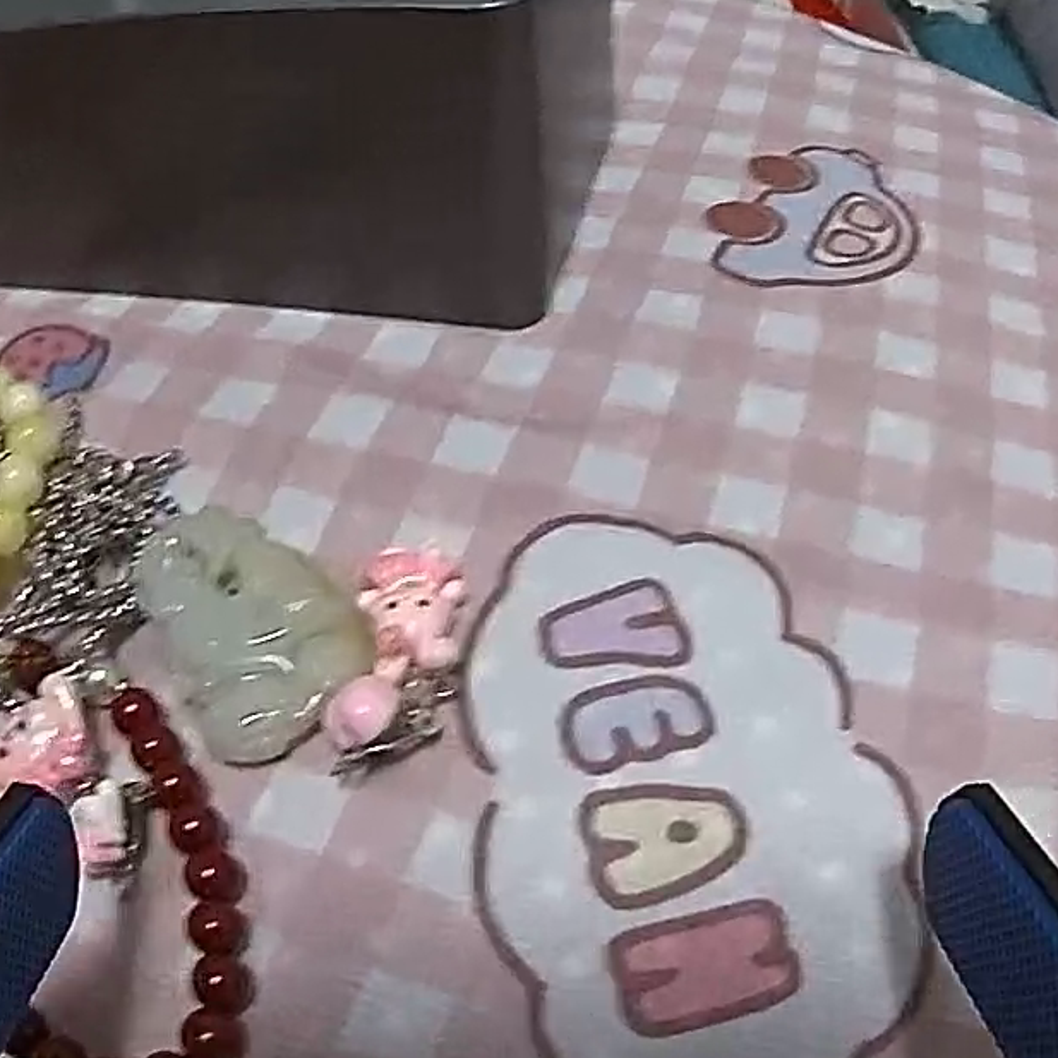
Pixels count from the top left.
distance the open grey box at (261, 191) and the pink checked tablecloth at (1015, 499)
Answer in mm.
~150 millimetres.
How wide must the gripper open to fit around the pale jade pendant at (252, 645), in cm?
~2.9 centimetres.
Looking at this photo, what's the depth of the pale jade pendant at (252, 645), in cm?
~15.1 centimetres.
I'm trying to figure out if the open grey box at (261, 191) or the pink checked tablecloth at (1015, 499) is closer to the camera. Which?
The pink checked tablecloth.
